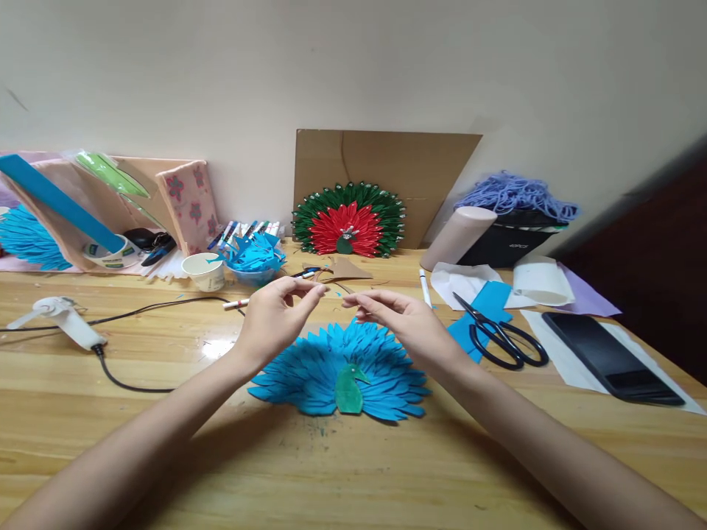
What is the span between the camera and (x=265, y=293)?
21.0cm

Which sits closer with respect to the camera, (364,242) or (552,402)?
(552,402)

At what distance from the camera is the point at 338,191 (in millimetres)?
475

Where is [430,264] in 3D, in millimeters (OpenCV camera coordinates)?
(151, -2, 547)

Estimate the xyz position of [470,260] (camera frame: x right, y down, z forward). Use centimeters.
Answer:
(23.0, -1.2, 56.0)

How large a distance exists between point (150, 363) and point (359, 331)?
0.304 m

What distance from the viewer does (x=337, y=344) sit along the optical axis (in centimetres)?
34.3

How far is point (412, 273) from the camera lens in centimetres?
53.1

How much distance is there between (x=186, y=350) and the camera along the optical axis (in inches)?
11.38

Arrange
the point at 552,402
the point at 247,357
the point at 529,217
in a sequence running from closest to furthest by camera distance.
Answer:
the point at 247,357 < the point at 552,402 < the point at 529,217

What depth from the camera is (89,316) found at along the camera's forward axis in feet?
0.944

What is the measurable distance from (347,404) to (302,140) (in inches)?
20.76

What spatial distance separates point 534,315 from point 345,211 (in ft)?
1.356

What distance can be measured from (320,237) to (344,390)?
1.185 feet

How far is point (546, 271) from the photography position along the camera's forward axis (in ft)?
1.866

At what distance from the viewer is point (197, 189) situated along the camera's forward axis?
37.2 cm

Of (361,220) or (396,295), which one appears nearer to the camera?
(396,295)

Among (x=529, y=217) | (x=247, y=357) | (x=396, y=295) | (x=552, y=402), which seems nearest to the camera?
(x=247, y=357)

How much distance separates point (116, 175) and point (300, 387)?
541mm

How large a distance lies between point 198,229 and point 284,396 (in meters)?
0.389

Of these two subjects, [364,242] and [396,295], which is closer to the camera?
[396,295]

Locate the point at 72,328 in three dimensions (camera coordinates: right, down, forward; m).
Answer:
(-0.378, 0.118, 0.235)

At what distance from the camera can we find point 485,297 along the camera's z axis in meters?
0.503
